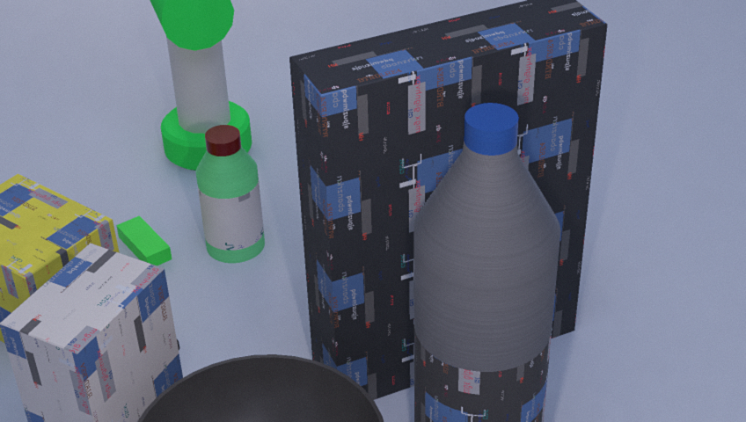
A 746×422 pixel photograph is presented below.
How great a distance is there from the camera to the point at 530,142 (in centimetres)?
82.7

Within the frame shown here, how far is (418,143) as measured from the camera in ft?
2.572

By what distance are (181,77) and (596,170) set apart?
0.415 meters

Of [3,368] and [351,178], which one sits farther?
[3,368]

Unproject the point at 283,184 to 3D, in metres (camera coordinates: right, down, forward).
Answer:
(-0.087, -0.026, 1.144)

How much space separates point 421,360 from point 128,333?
19.5cm

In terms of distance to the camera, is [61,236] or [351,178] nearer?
[351,178]

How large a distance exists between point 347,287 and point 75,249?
0.773ft

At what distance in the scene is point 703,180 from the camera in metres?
1.132

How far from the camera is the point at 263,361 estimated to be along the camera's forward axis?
0.855 metres

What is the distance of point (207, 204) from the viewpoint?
1016mm

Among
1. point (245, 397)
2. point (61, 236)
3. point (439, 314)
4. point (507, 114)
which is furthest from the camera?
point (61, 236)

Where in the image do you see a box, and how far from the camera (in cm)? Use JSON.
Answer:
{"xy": [406, 141], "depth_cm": 77.9}

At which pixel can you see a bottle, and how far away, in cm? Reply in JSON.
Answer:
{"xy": [484, 282], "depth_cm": 67.1}

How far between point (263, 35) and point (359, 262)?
63.0cm

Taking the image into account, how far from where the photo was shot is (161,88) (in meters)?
1.297

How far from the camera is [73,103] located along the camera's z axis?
50.22 inches

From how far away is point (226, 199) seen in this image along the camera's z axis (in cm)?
100.5

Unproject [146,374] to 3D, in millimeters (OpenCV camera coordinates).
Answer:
(-156, 113, 806)
